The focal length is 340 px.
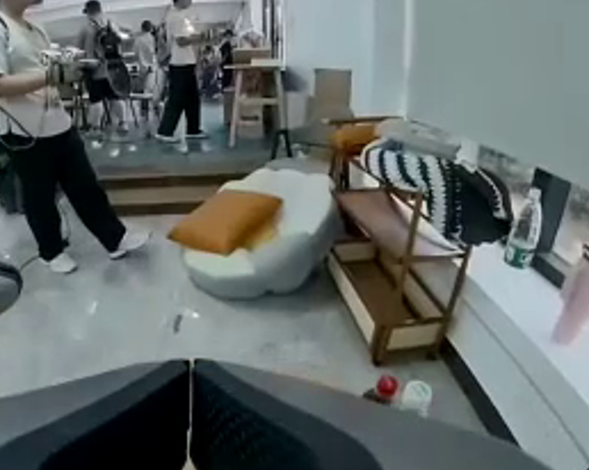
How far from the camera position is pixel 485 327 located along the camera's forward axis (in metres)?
1.155

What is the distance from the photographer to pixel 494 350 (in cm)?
111.0

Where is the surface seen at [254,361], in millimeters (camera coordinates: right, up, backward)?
(-142, -502, -1343)

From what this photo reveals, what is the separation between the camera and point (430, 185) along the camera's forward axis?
1.030m

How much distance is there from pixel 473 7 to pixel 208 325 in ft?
5.748

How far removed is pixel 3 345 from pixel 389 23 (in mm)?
2495

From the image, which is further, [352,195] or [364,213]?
[352,195]

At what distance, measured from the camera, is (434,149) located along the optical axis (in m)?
1.103

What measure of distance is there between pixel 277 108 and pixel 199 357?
8.448 ft

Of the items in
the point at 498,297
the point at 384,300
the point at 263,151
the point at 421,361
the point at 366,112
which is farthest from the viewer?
the point at 263,151

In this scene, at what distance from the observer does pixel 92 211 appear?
167.1cm

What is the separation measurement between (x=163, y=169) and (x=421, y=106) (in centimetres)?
202.9

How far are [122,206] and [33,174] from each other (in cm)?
102.4

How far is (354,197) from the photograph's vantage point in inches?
65.99

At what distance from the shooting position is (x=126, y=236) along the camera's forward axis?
1.943m

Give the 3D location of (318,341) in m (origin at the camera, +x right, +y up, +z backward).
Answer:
(0.110, -0.446, -1.476)

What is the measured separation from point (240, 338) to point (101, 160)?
241.7 centimetres

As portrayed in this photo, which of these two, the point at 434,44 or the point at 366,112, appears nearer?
the point at 434,44

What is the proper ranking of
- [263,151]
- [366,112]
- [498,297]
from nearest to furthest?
[498,297], [366,112], [263,151]

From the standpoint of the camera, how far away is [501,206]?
1.036 m

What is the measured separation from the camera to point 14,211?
7.644 ft

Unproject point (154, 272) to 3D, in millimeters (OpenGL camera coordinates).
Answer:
(-765, -221, -1807)

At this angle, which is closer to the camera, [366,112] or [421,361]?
[421,361]
